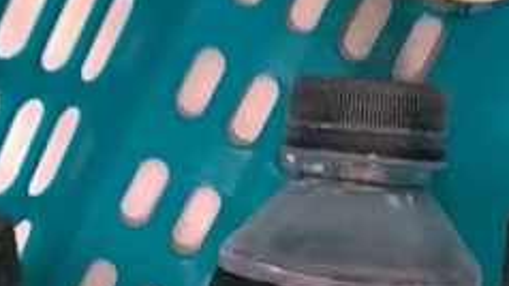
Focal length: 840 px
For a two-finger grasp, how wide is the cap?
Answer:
Close to 1.6 centimeters.
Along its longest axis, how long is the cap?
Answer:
Around 3.8 centimeters long.
